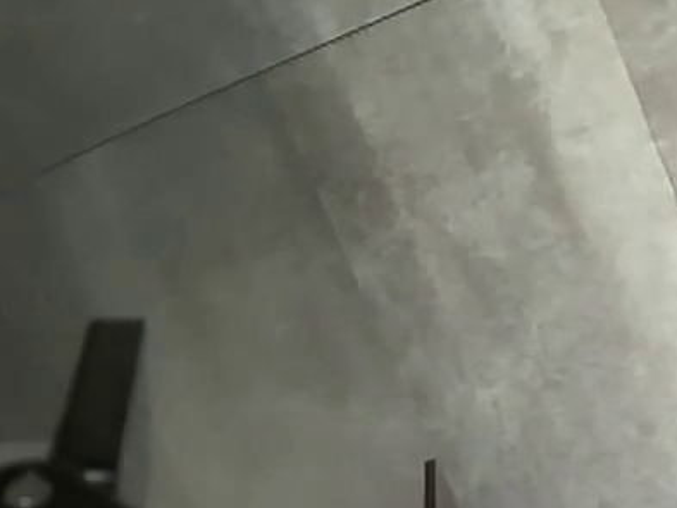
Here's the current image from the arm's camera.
### Could you estimate how far the point at <619, 233> is from the camera? [centimeters]
99.0 centimetres.

### Distance of the point at <118, 181> from camera < 52 centimetres? True or false?
False.

### Given 200 centimetres, is the point at <462, 135> nearer the camera than that? True or false?
True.

### what depth is the point at <565, 398> at
[centimeters]
103.1 centimetres.

### Measure the point at <655, 235> to the point at <462, 135>, straight line. [centimeters]
16.7 centimetres.

### What's the z-distance of the point at <233, 240> from the camera? [centimeters]
100.3 centimetres.

### what is distance between the point at <619, 233> and the point at <548, 257>
[centimeters]
5.6 centimetres.

